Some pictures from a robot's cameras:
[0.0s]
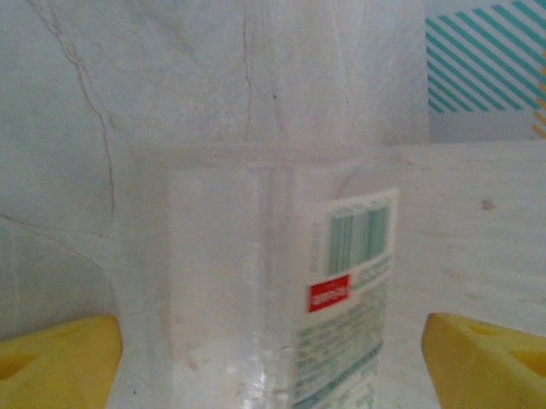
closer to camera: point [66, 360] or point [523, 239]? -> point [66, 360]
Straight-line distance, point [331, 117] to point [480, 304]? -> 10.9 centimetres
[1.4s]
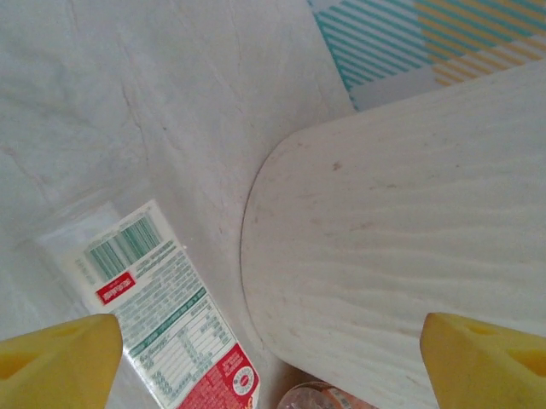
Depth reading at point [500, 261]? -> 13.1 centimetres
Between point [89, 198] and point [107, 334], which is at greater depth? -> point [89, 198]
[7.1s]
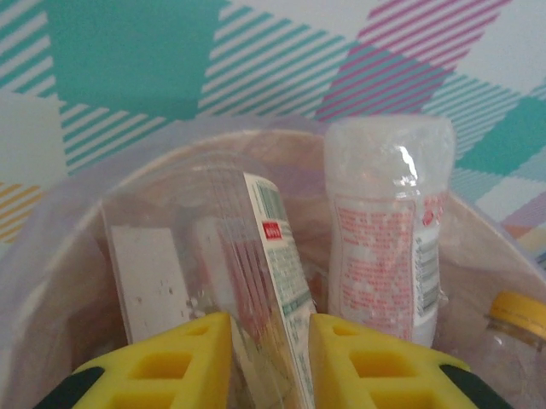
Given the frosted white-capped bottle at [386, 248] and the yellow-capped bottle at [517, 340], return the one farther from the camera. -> the yellow-capped bottle
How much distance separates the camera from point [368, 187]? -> 14.2 centimetres
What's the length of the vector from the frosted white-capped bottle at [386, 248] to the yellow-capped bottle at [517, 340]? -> 12.5 centimetres
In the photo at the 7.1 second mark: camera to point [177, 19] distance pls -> 18.8 centimetres
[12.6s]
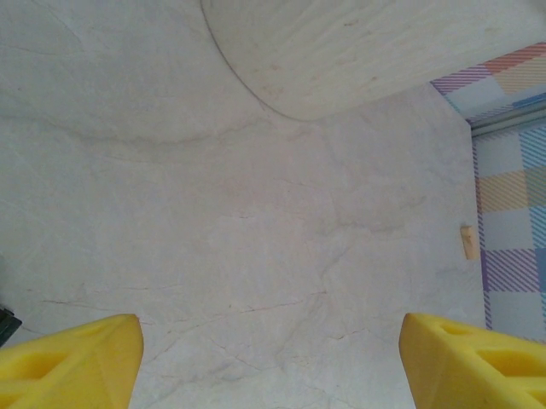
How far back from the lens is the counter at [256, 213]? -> 30.6 centimetres
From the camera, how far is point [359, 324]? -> 38.0 centimetres
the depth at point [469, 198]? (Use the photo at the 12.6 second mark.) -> 68.3 centimetres
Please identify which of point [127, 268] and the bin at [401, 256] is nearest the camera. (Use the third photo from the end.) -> point [127, 268]
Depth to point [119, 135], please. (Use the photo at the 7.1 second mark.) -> 24.3 centimetres
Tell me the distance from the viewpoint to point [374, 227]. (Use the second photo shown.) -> 17.1 centimetres
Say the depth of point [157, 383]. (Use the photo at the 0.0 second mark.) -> 11.3 centimetres
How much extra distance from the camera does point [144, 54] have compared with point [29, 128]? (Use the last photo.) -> 5.7 centimetres
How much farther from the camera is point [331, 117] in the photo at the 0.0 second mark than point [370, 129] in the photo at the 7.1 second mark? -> 3.8 centimetres
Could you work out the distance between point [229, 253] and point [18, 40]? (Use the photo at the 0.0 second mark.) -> 9.0 centimetres
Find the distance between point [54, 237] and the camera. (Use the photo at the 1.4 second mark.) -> 15.5 centimetres
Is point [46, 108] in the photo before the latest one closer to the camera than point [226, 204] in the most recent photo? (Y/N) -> Y
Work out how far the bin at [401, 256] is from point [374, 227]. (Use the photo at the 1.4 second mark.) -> 2.2 centimetres
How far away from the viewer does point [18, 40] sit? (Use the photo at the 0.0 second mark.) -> 7.1 centimetres
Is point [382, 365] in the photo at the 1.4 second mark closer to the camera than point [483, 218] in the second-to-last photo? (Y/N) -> Y
